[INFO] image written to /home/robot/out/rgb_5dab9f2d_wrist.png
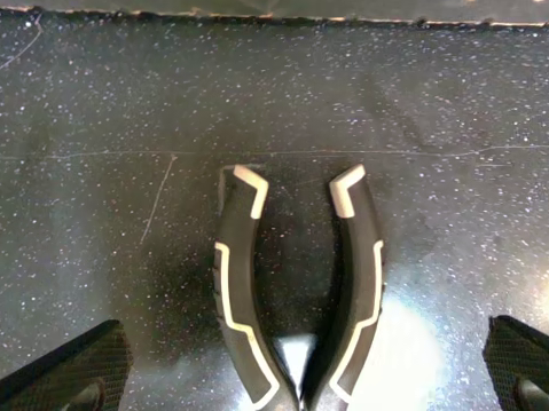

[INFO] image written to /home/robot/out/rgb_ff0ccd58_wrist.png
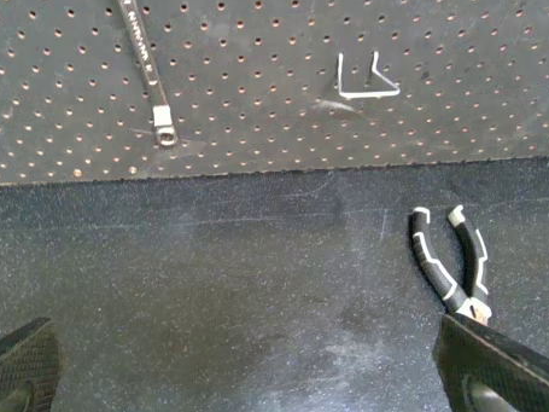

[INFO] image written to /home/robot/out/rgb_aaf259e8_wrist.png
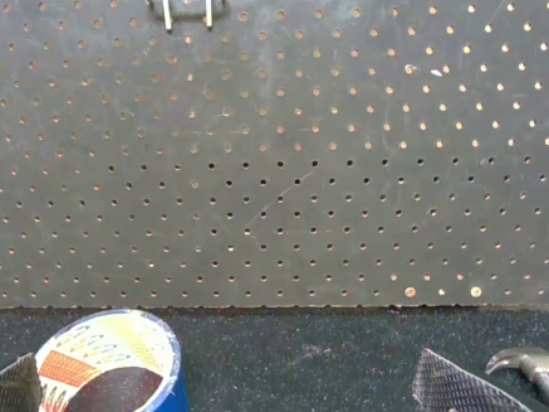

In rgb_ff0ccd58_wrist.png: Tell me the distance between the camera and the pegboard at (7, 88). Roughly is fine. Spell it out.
three hundred five millimetres
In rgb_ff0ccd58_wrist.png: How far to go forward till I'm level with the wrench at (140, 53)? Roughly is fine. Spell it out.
two hundred thirty-three millimetres
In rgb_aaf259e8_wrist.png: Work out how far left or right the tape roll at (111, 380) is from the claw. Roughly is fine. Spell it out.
eighty-two millimetres left
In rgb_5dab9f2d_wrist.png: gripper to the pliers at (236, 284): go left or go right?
left
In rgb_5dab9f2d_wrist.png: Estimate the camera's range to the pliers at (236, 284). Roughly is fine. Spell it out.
one hundred seventeen millimetres
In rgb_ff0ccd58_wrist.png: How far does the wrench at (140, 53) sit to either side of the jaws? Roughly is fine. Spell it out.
eighty-nine millimetres left
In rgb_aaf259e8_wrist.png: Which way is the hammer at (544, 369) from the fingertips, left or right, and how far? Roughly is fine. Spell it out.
one hundred ninety-eight millimetres right
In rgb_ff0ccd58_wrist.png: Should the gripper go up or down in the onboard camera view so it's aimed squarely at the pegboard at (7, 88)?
up
